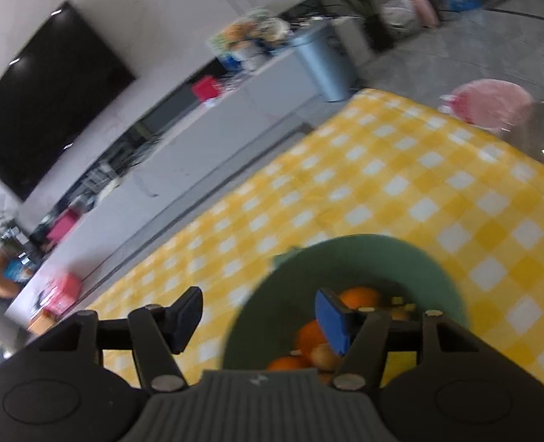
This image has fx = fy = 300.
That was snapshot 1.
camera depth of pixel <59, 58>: 1246 millimetres.
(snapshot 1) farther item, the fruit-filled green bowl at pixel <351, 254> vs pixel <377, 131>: Pixel <377, 131>.
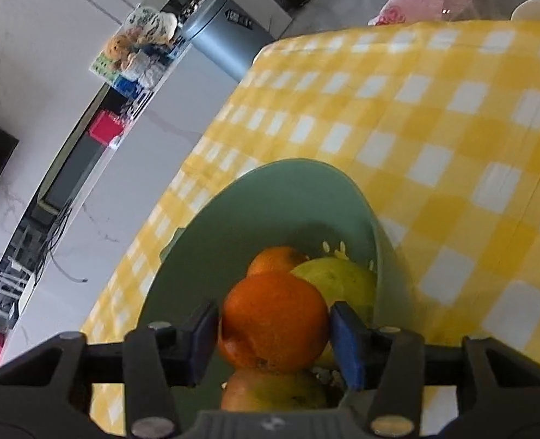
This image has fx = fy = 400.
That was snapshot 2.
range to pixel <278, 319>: 127 millimetres.
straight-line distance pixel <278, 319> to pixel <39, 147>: 1877 millimetres.
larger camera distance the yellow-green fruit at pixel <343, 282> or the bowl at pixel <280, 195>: The bowl.
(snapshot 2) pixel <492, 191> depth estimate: 209 millimetres.
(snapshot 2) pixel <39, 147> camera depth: 1638 millimetres.
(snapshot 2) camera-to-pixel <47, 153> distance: 1666 millimetres.
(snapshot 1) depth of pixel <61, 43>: 1206 millimetres.
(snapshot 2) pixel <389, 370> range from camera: 76 millimetres.
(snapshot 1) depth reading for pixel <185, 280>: 468 millimetres.
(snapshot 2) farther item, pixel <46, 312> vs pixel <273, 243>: Pixel <46, 312>.
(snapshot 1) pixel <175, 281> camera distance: 482 millimetres.
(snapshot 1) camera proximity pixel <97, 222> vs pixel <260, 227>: Pixel <260, 227>.
